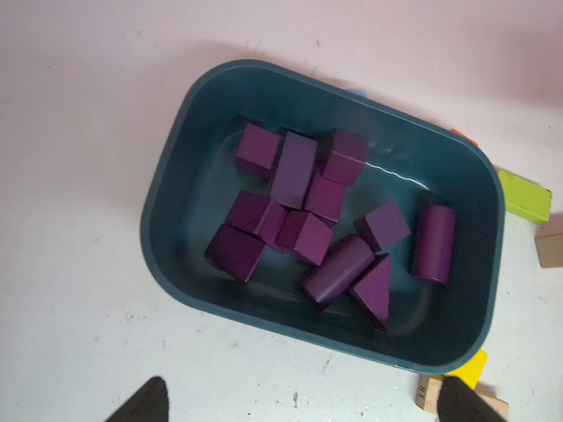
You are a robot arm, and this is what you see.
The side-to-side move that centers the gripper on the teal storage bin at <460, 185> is 13.3 cm to the right.
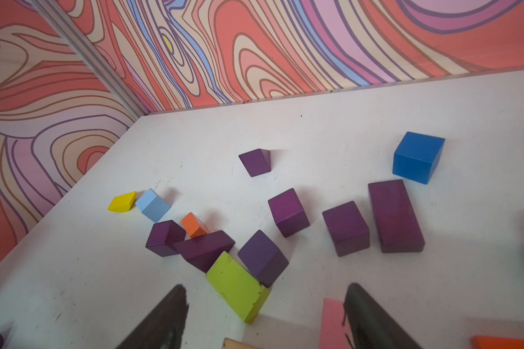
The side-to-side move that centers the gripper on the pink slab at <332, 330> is 4.3 cm to the right.
